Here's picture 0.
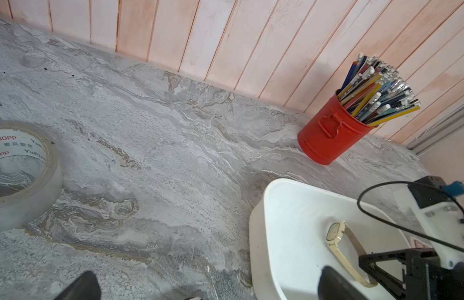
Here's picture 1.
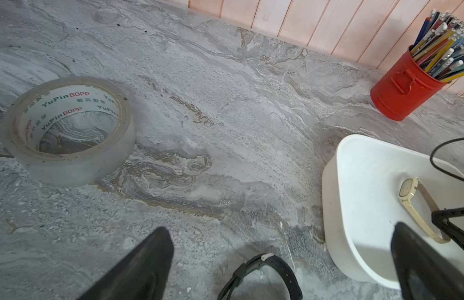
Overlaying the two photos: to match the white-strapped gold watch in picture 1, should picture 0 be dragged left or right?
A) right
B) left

A

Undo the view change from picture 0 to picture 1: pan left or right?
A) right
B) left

A

